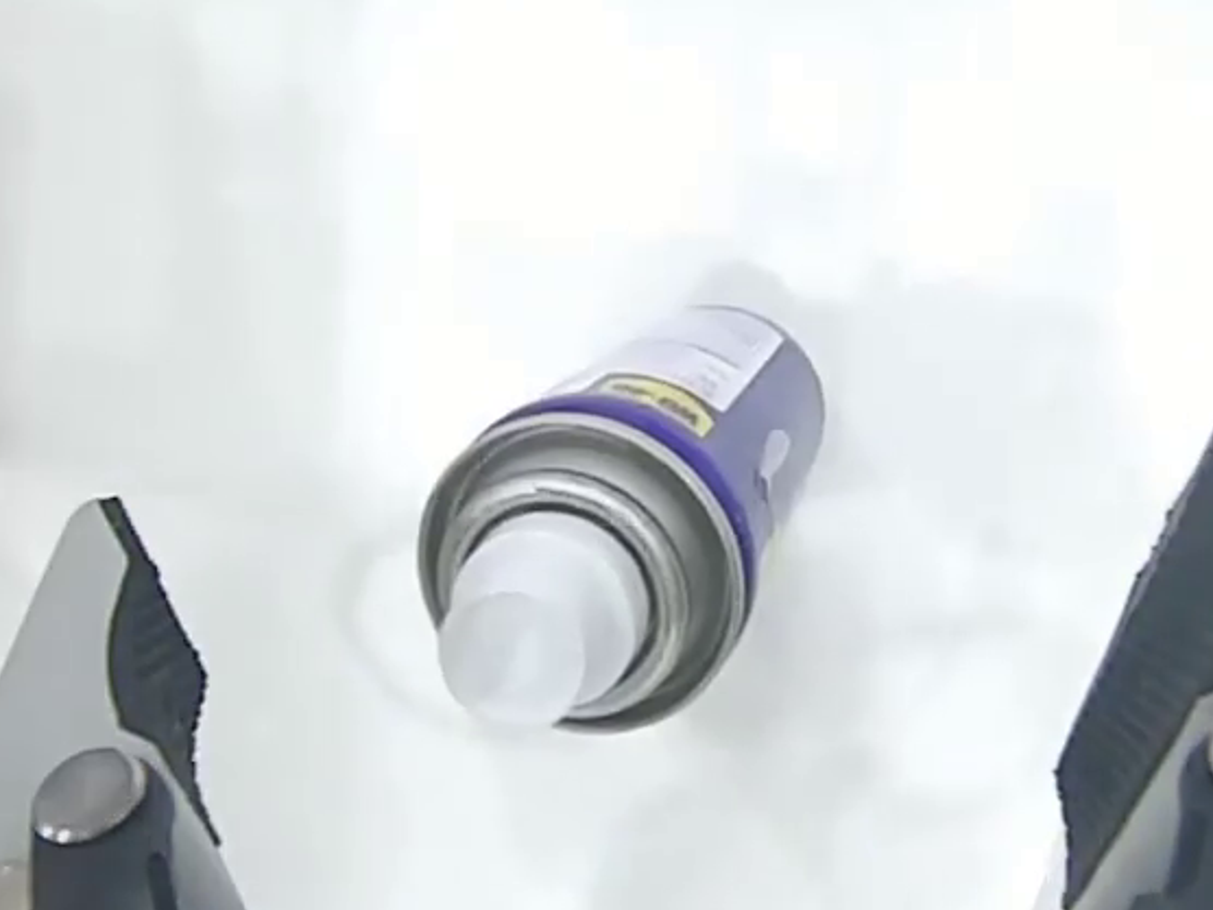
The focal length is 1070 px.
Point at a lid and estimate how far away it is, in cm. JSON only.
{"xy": [544, 631], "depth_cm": 11.1}
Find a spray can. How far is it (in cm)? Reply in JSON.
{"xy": [592, 542], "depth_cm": 11.7}
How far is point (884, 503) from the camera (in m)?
0.216
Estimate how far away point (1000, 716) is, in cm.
22.2
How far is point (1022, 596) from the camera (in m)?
0.214
